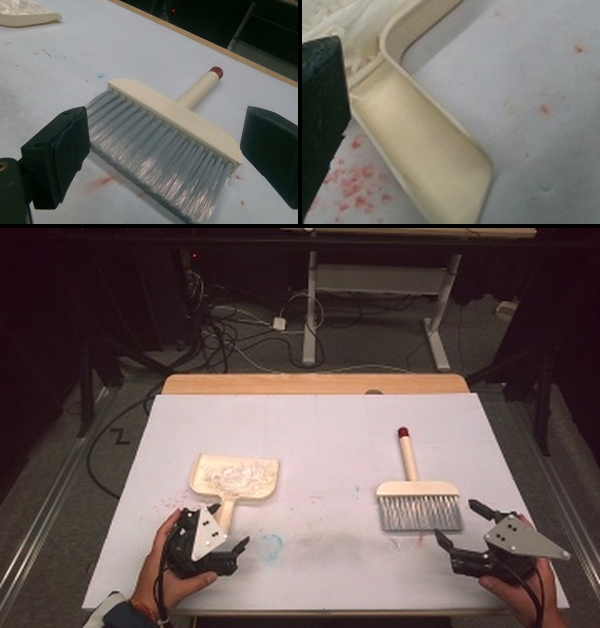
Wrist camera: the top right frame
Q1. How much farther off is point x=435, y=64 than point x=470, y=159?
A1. 2.6 cm

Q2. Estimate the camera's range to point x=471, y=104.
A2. 15.2 cm

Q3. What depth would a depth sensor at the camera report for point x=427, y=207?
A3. 13.8 cm

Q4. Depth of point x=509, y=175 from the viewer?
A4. 13.5 cm

